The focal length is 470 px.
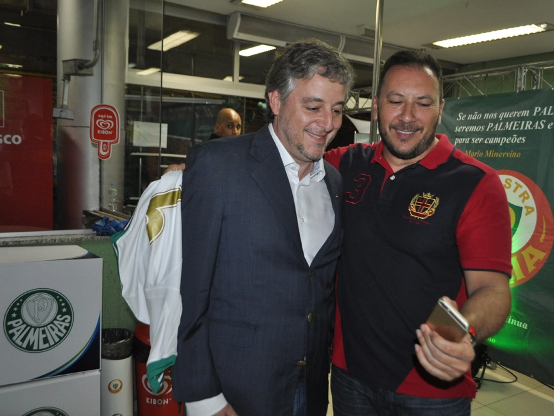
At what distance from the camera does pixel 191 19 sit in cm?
722

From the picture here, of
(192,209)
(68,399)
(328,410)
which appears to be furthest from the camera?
(328,410)

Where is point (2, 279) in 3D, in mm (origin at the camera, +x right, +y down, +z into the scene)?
(-1052, 272, 1780)

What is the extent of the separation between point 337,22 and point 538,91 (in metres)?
4.26

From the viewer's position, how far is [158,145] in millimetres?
3994

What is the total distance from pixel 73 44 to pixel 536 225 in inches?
157

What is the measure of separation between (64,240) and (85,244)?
0.42 ft

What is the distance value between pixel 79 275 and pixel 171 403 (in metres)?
0.90

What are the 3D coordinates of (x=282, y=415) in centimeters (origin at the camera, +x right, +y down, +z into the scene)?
(2, 61, 137)

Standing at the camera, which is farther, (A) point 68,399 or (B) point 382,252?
(A) point 68,399

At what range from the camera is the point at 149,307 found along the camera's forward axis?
139 centimetres

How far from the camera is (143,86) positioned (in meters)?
3.91

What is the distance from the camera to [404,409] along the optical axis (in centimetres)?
147

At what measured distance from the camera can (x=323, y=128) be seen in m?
1.41

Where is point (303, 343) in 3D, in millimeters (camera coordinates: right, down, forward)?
(78, 404, 1387)

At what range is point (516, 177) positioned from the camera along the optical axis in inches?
156

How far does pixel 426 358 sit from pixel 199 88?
25.8 feet

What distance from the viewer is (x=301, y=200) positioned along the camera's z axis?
1473mm

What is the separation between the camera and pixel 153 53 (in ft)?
12.8

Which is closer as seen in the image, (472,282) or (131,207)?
(472,282)

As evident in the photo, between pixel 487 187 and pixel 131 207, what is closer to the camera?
pixel 487 187

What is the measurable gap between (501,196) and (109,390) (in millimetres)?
1988

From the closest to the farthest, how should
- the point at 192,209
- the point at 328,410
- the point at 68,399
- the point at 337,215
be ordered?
the point at 192,209, the point at 337,215, the point at 68,399, the point at 328,410
